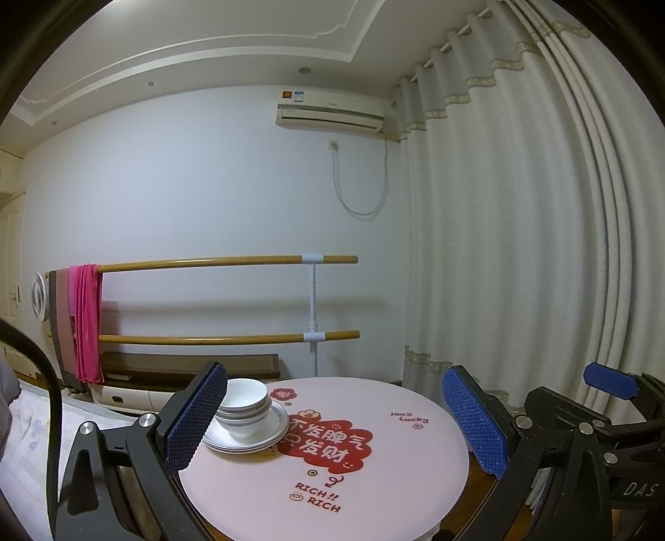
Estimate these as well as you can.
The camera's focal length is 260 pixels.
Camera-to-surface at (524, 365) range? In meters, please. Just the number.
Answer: 0.80
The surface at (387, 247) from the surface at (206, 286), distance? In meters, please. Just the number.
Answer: 1.36
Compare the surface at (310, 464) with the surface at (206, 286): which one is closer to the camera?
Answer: surface at (310, 464)
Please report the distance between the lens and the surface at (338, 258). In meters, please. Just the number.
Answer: 1.54
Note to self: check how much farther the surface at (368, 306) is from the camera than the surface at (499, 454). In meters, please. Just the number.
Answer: 1.88
